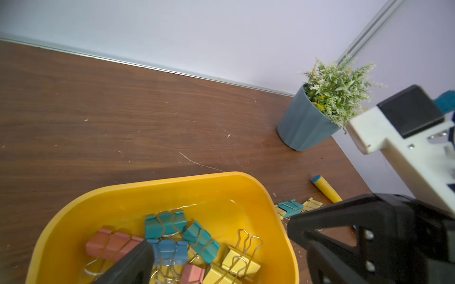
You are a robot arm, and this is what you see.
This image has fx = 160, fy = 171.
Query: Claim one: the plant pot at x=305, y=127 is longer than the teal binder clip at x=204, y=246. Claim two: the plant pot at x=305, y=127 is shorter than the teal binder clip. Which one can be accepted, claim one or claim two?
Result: Claim one
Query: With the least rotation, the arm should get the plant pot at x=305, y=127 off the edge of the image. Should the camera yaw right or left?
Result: Left
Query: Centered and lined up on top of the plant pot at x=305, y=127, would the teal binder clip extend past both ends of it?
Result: No
